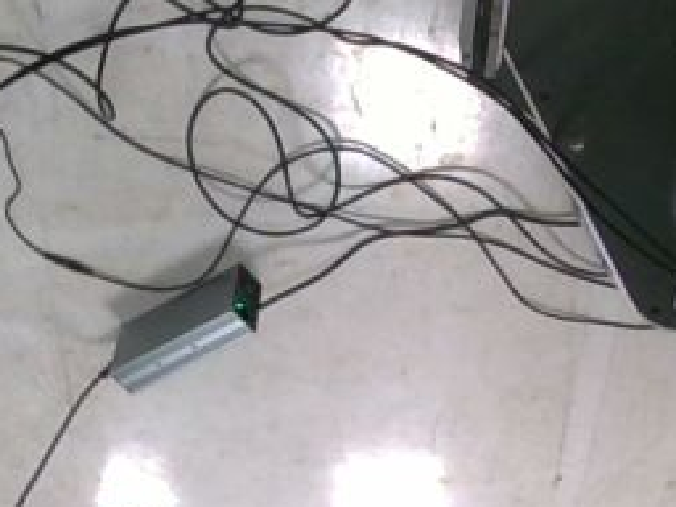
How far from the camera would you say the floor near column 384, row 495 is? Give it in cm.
164.9 centimetres

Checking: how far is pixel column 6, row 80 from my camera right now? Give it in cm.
111.4 centimetres

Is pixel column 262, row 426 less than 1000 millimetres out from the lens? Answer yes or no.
No

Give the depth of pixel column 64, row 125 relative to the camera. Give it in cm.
126.4 centimetres

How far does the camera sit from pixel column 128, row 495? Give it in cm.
165.9 centimetres

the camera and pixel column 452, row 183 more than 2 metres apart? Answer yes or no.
No

